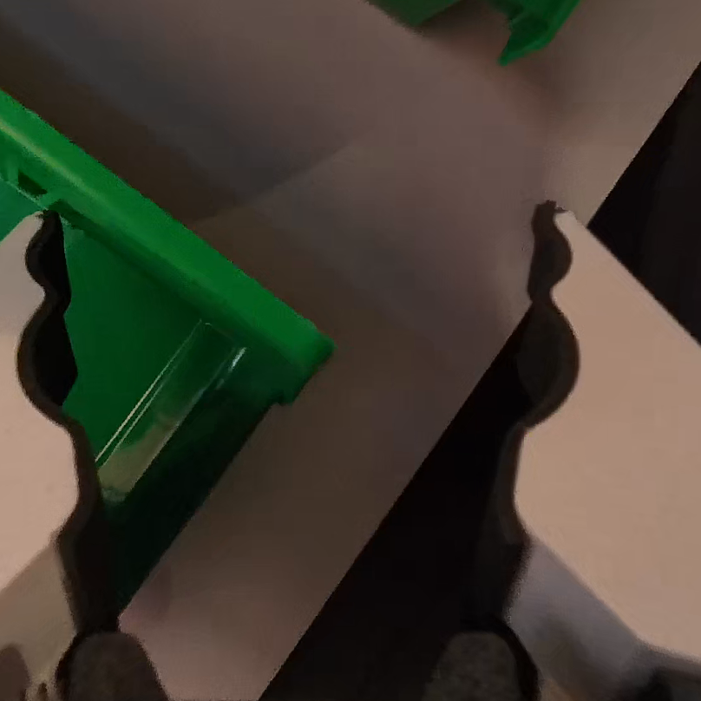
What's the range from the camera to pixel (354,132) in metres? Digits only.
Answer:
0.181
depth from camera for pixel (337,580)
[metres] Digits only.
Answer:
0.200
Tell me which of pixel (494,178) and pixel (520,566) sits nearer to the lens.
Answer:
pixel (520,566)
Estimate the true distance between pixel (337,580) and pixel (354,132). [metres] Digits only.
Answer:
0.122
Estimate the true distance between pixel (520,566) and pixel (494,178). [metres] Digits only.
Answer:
0.140
